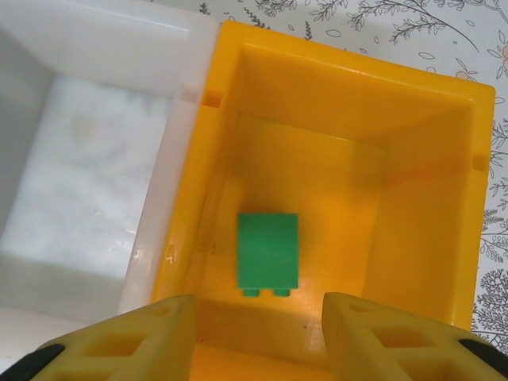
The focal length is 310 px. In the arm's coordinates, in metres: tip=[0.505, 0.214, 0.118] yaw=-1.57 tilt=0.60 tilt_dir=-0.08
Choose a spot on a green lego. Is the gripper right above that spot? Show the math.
Green lego: at (270, 253)
Where the gripper would land: (252, 282)
Offset right in the picture: about 0.010 m
Offset up in the picture: about 0.014 m
Picture right, in the arm's axes = (cos(yaw), sin(yaw)) = (cos(-1.57), sin(-1.57)) = (0.001, -1.000)
Picture up, in the arm's axes = (-sin(yaw), cos(yaw)) = (1.000, 0.001)
Move = offset right * picture right + offset up * picture up = 0.010 * (0.001, -1.000) + 0.014 * (1.000, 0.001) = (0.014, -0.010) m
Target = tip + move = (0.505, 0.214) + (0.014, -0.010) = (0.519, 0.204) m
Distance to move = sqrt(0.014^2 + (-0.010)^2) = 0.017 m
Lined up (within 0.02 m)? 0.017 < 0.02, so yes
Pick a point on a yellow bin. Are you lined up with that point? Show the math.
Yellow bin: at (444, 198)
Where the gripper would land: (252, 282)
Offset right in the picture: about 0.085 m
Offset up in the picture: about 0.038 m
Picture right, in the arm's axes = (cos(yaw), sin(yaw)) = (cos(-1.57), sin(-1.57)) = (0.001, -1.000)
Picture up, in the arm's axes = (-sin(yaw), cos(yaw)) = (1.000, 0.001)
Move = offset right * picture right + offset up * picture up = 0.085 * (0.001, -1.000) + 0.038 * (1.000, 0.001) = (0.038, -0.085) m
Target = tip + move = (0.505, 0.214) + (0.038, -0.085) = (0.543, 0.129) m
Distance to move = sqrt(0.038^2 + (-0.085)^2) = 0.093 m
Lined up (within 0.02 m)? 0.093 >= 0.02, so no
